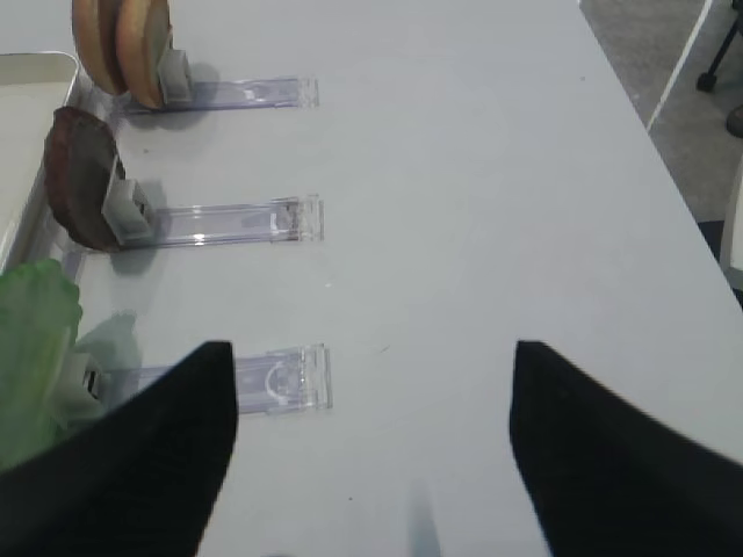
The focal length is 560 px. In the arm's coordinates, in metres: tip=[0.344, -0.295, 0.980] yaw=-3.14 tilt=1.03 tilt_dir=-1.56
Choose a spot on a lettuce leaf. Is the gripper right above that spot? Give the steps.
Lettuce leaf: at (36, 347)
Going straight down, the gripper lands at: (377, 549)
Gap right in the picture ≈ -0.150 m
Gap up in the picture ≈ 0.068 m
Picture right, in the arm's axes = (cos(yaw), sin(yaw)) = (cos(-3.14), sin(-3.14)) = (-1.000, -0.002)
Picture up, in the arm's axes = (-sin(yaw), cos(yaw)) = (0.002, -1.000)
Move = gap right × picture right + gap up × picture up = -0.150 × (-1.000, -0.002) + 0.068 × (0.002, -1.000) = (0.150, -0.068) m
Target = tip + move = (0.344, -0.295) + (0.150, -0.068) = (0.494, -0.363) m
Distance to move = √(0.150² + (-0.068)²) = 0.165 m
Lined up (within 0.02 m)? 0.165 ≥ 0.02, so no
